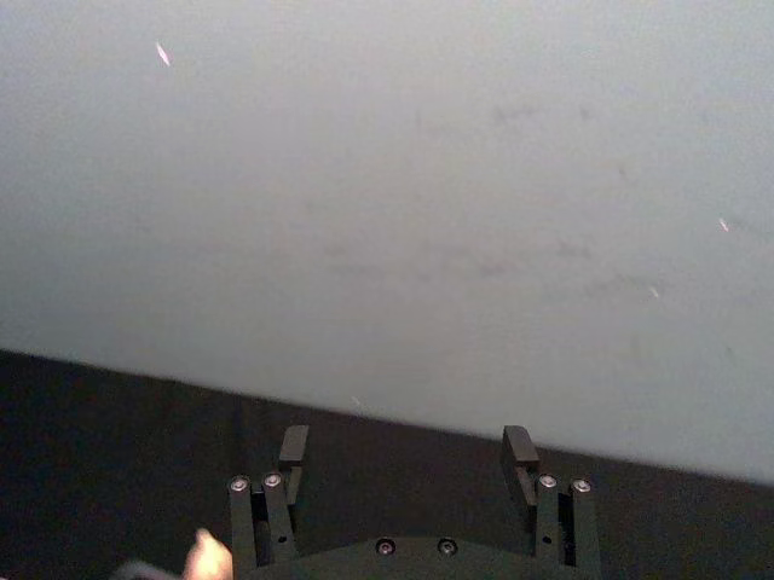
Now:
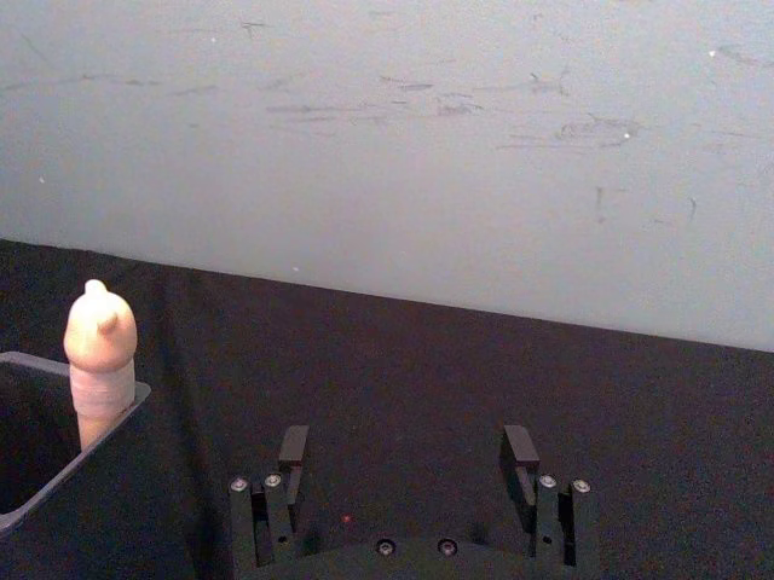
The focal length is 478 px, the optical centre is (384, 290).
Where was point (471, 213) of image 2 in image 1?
[512, 356]
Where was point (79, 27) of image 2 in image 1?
[176, 208]
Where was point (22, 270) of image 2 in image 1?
[121, 401]
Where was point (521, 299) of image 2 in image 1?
[568, 433]
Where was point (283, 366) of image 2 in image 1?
[344, 509]
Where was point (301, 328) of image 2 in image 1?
[360, 465]
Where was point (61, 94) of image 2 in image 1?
[158, 257]
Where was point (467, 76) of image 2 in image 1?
[500, 244]
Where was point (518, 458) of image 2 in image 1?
on the gripper
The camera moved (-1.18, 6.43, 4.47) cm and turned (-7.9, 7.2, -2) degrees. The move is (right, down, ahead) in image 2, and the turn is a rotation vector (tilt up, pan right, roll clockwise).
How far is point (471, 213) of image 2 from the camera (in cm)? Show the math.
Same point in image 1: (512, 356)
Lens distortion: small
Without the rotation = (512, 356) rotated by (7.9, -7.2, 2) degrees = (447, 292)
Shift in y = 292 - 213 = 79 px
Pixels from centre = 292 - 290 = 2 px
Depth = (focal length * move down - pixels from centre * move ahead) / shift = (478 * 6.43 - 2 * 4.47) / 79 = (3073.54 - 8.94) / 79 = 3064.6 / 79 = 38.8 cm
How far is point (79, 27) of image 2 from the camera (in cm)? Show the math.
Same point in image 1: (176, 208)
Lens distortion: small
Without the rotation = (176, 208) rotated by (7.9, -7.2, 2) degrees = (95, 121)
Shift in y = 121 - 27 = 94 px
Pixels from centre = 121 - 290 = -169 px
Depth = (focal length * move down - pixels from centre * move ahead) / shift = (478 * 6.43 - (-169) * 4.47) / 94 = (3073.54 - (-755.43)) / 94 = 3828.97 / 94 = 40.7 cm
